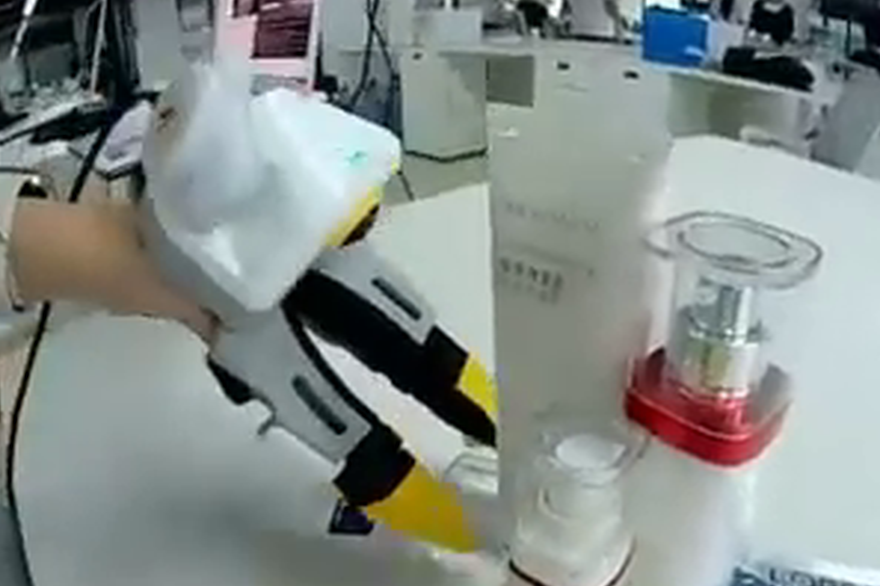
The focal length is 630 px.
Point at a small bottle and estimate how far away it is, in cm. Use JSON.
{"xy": [567, 528], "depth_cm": 14.8}
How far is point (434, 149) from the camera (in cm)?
351.0
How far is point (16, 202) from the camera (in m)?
0.192
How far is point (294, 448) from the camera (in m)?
0.336
